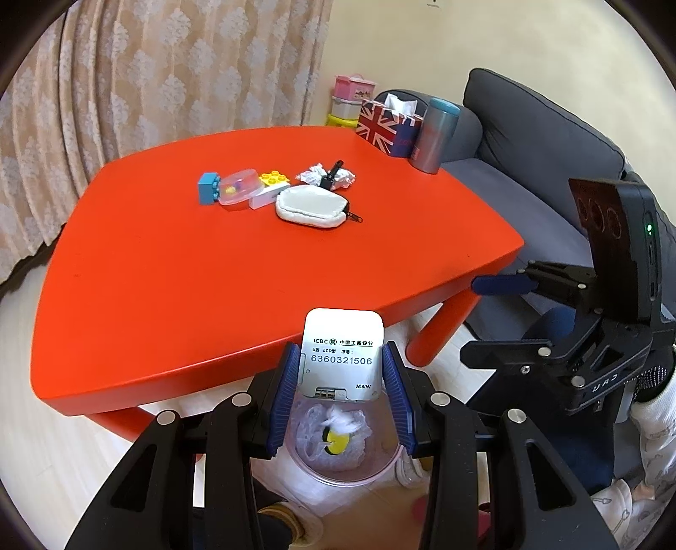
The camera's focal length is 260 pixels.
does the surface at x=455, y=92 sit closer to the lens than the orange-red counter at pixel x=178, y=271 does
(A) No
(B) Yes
(A) No
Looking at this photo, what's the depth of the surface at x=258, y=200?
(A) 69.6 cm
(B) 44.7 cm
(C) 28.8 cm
(C) 28.8 cm
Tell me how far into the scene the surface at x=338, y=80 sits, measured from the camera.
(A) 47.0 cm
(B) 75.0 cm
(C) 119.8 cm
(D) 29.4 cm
(C) 119.8 cm
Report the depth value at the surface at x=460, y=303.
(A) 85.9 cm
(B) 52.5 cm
(B) 52.5 cm
